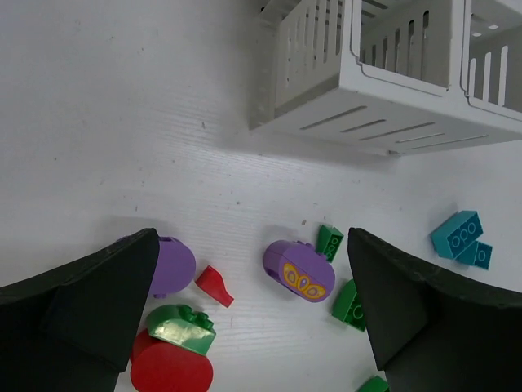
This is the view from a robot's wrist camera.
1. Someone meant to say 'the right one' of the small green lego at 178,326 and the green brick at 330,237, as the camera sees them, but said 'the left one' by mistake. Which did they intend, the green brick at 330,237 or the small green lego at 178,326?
The green brick
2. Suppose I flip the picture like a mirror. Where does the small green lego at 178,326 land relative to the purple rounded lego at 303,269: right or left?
Right
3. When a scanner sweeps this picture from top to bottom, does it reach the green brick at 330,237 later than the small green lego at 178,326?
No
